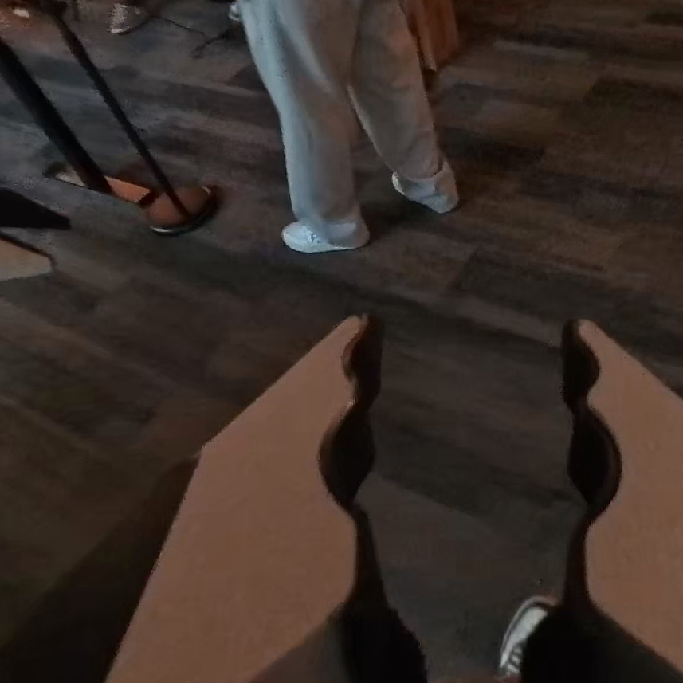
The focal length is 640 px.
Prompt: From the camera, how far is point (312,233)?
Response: 204.3 cm

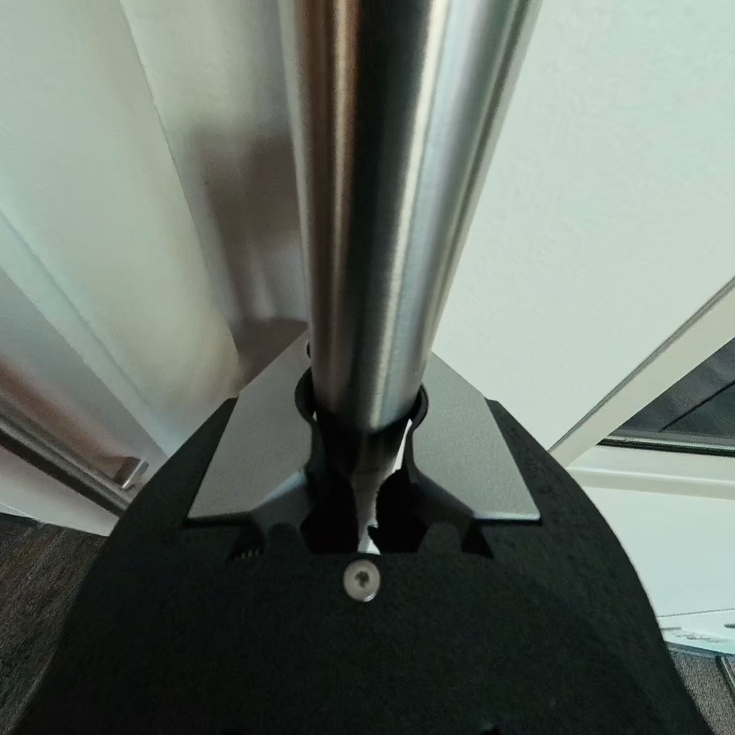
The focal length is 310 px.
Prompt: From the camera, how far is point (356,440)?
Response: 8.7 cm

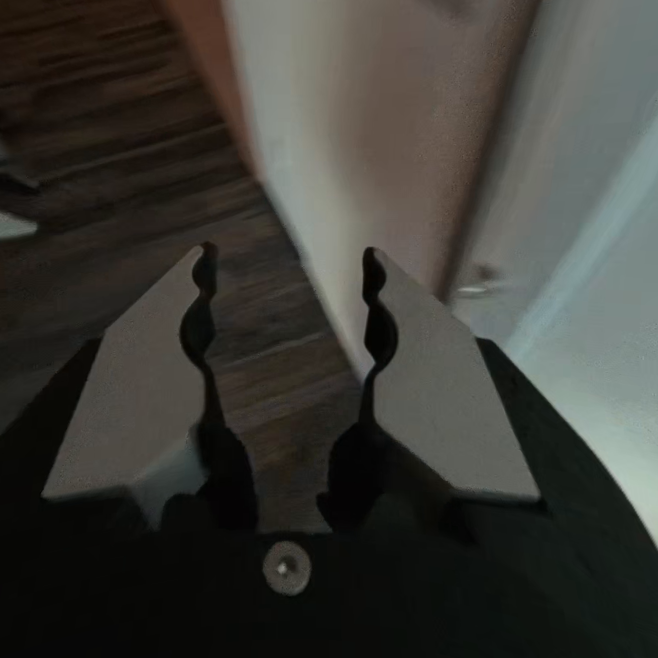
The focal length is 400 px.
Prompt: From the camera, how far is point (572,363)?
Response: 46.8 cm

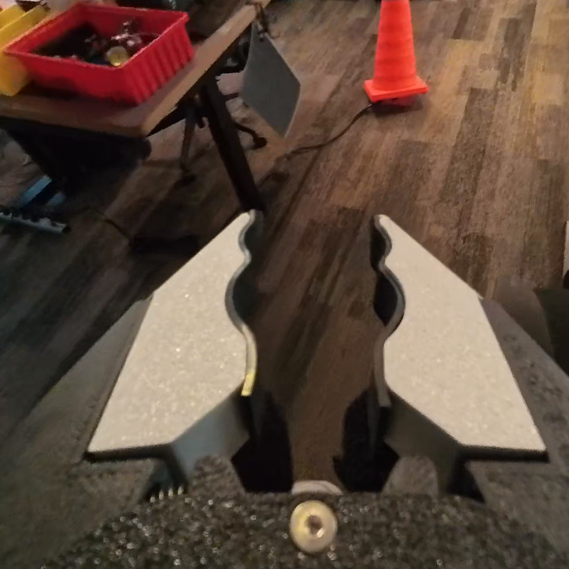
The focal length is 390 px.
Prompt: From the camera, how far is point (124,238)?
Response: 184.9 cm

